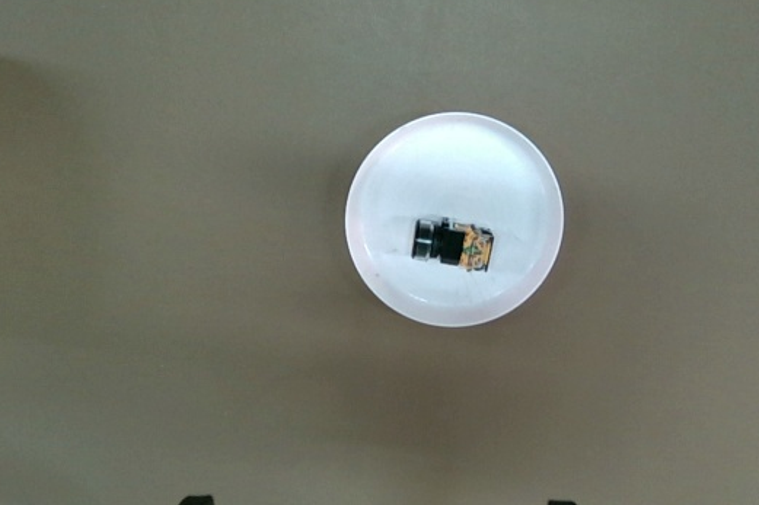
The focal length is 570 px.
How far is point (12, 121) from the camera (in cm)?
47.6
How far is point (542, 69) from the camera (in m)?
0.451
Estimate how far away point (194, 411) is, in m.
0.570
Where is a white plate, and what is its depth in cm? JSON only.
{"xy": [463, 168], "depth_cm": 47.6}
